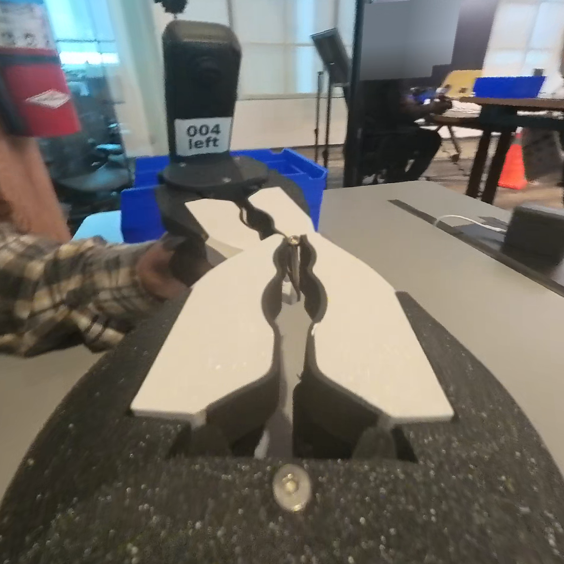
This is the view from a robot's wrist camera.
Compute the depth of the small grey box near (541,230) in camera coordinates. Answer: 43.2 cm
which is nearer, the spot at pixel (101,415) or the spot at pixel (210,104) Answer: the spot at pixel (101,415)
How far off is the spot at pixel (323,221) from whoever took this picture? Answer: 57.2 cm
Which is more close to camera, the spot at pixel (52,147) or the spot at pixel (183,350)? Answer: the spot at pixel (183,350)
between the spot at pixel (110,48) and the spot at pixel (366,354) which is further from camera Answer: the spot at pixel (110,48)
